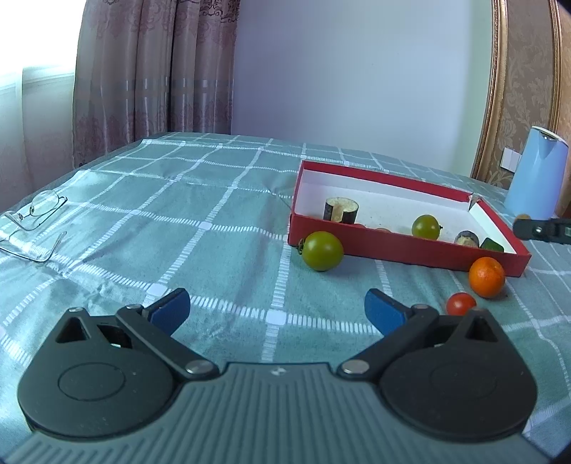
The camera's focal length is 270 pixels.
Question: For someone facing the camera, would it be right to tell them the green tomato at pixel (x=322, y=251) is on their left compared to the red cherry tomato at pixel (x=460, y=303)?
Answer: no

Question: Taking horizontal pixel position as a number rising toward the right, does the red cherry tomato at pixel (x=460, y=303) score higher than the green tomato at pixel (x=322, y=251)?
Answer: yes

